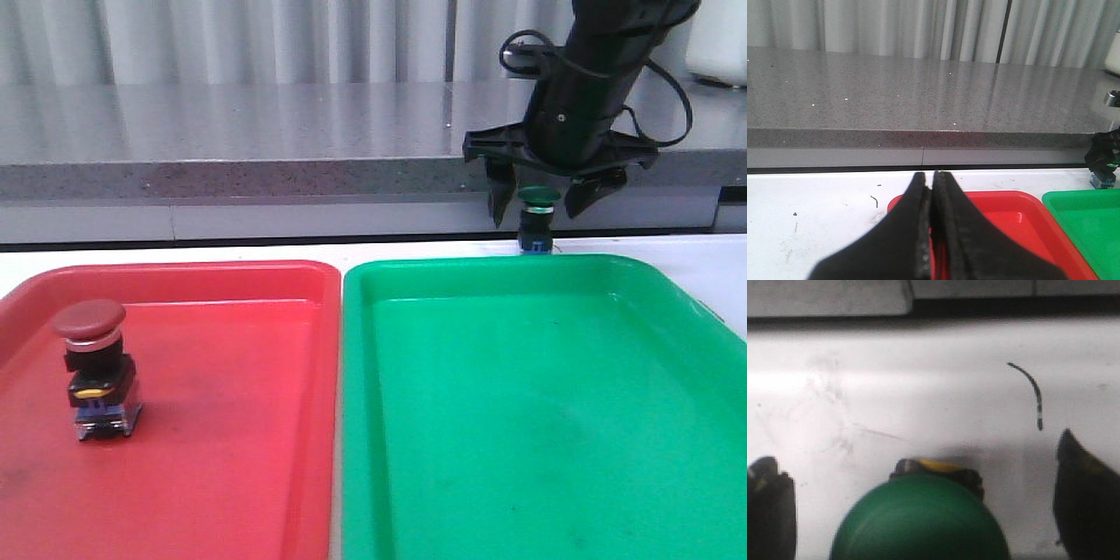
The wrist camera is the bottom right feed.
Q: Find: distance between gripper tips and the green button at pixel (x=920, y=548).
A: Around 19 millimetres
